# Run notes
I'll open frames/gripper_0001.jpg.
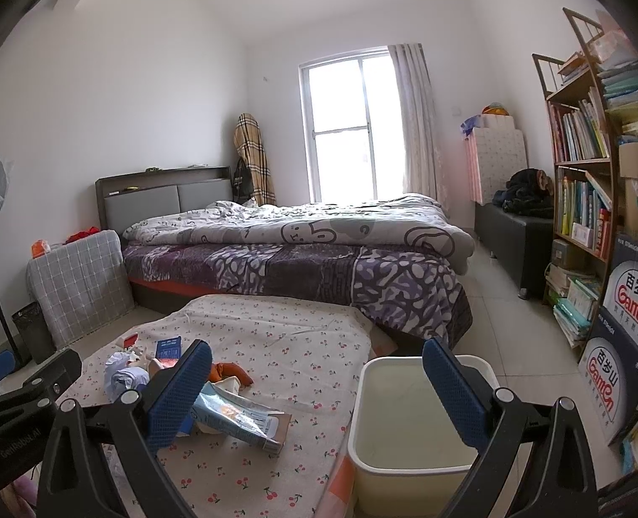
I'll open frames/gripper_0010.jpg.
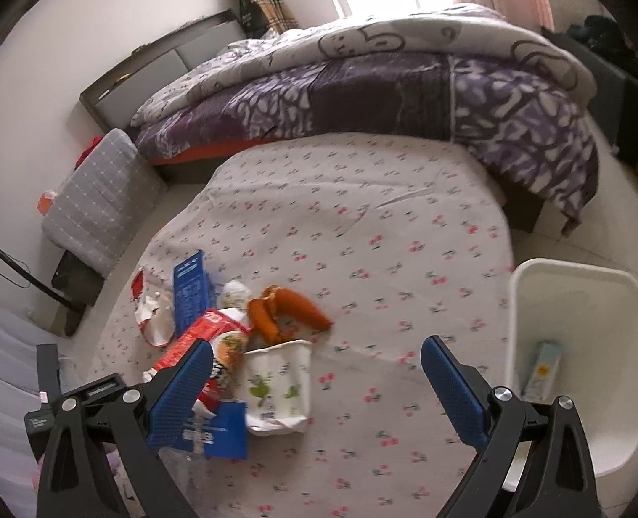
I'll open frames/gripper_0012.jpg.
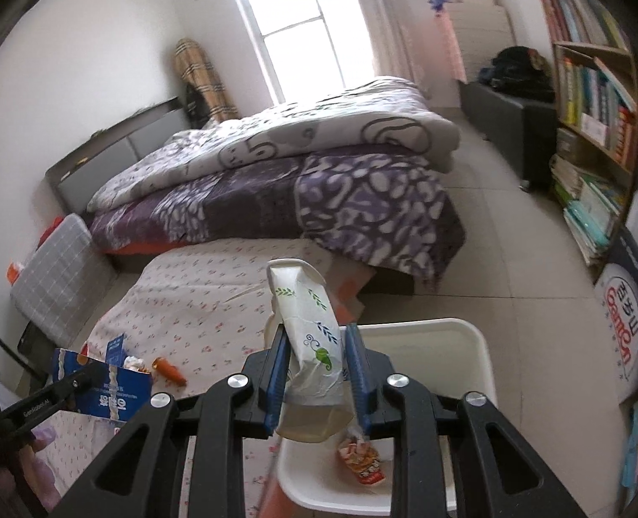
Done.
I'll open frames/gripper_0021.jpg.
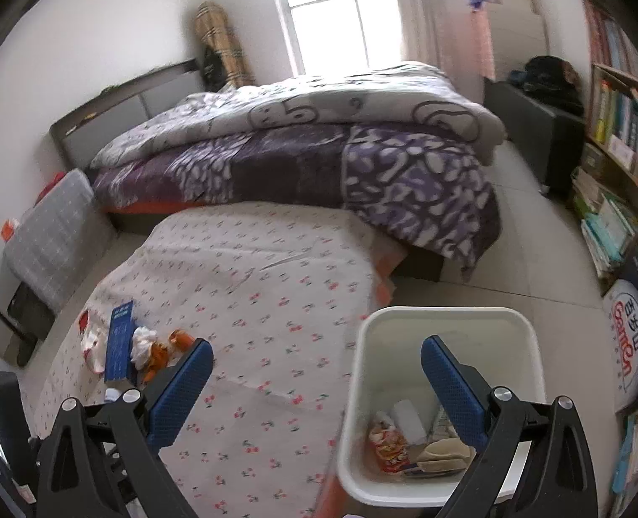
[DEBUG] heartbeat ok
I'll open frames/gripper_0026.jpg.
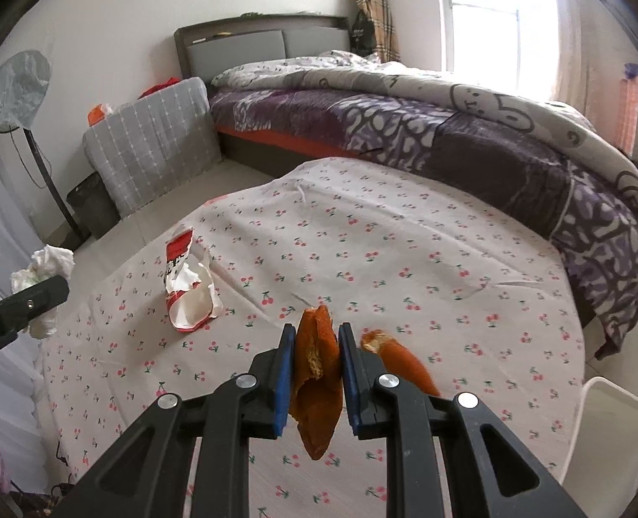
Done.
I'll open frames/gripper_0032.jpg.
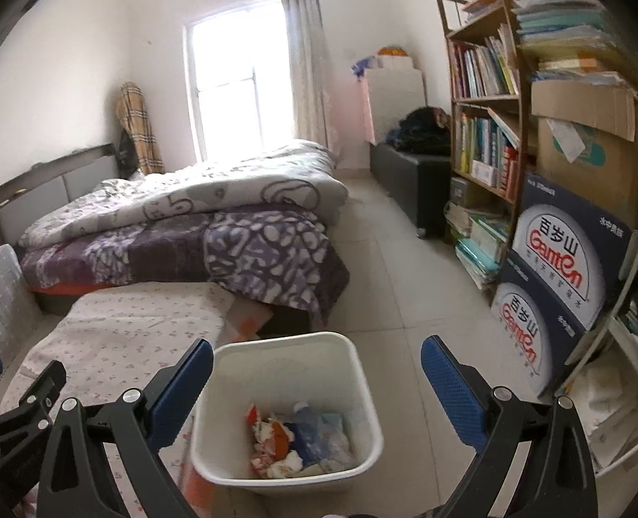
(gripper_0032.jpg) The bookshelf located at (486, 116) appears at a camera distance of 0.73 meters.
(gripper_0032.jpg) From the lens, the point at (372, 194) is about 1.97 meters away.
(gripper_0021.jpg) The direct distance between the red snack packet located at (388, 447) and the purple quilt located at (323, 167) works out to 0.50 meters.
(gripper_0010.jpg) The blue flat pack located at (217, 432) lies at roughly 0.17 meters from the camera.
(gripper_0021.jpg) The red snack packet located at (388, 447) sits 0.32 meters from the camera.
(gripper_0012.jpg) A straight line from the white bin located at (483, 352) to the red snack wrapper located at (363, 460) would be 0.27 meters long.
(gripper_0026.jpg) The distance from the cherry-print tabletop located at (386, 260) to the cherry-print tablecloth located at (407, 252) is 0.03 meters.
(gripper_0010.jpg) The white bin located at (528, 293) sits 0.22 meters from the camera.
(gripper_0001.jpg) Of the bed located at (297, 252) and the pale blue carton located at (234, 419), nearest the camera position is the pale blue carton.
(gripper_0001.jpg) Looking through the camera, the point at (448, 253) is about 0.68 meters away.
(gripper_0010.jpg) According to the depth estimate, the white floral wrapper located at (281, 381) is 0.20 meters from the camera.
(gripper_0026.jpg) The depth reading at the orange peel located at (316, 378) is 0.09 meters.
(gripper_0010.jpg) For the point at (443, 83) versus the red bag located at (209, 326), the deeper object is the point at (443, 83).
